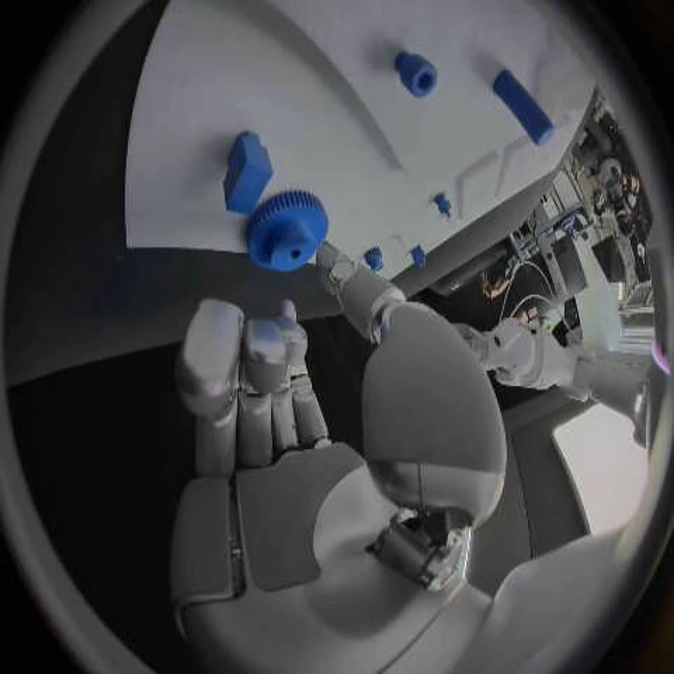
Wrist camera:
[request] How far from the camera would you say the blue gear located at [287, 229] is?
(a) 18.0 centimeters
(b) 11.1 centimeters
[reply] (b) 11.1 centimeters
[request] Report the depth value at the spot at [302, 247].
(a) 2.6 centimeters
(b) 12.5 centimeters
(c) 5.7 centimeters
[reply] (b) 12.5 centimeters
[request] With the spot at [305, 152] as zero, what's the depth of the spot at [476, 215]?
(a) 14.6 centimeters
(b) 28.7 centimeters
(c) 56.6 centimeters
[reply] (a) 14.6 centimeters
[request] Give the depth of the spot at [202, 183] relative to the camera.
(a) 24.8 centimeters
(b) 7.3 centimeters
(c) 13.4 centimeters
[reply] (b) 7.3 centimeters
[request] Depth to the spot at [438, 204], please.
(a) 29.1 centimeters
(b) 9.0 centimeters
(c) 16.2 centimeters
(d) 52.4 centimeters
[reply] (c) 16.2 centimeters
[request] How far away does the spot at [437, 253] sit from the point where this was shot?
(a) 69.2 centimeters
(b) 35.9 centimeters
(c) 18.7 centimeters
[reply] (b) 35.9 centimeters
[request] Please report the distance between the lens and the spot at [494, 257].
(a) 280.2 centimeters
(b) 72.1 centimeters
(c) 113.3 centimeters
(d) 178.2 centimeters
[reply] (c) 113.3 centimeters
